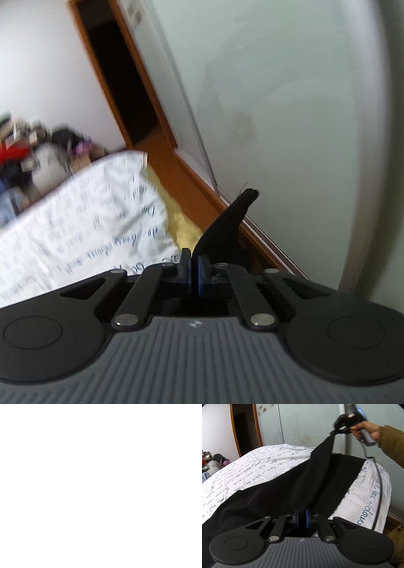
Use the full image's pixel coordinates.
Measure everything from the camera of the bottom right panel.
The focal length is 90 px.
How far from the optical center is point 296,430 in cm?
80.5

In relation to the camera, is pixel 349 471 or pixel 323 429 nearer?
pixel 349 471

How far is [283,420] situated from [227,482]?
0.903 m

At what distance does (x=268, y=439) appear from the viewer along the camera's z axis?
1.299m

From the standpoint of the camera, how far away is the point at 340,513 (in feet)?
0.504

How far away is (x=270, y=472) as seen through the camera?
1.075 ft

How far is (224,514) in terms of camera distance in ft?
0.510

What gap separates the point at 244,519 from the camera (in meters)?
0.151

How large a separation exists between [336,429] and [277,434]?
3.362 feet

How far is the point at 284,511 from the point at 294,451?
0.369 meters

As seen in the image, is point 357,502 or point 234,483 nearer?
point 357,502

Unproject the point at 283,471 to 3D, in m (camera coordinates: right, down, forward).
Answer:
(-0.064, -0.058, 0.318)

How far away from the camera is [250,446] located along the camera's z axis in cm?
287.8

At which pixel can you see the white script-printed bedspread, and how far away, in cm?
(250, 469), 38.2 cm

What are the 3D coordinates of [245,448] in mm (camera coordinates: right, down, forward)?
(-1909, -1323, 2542)

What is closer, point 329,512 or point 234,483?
point 329,512

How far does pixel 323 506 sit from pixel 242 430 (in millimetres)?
3289

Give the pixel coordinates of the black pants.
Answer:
(290, 489)

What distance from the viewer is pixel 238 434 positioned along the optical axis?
6.519 ft
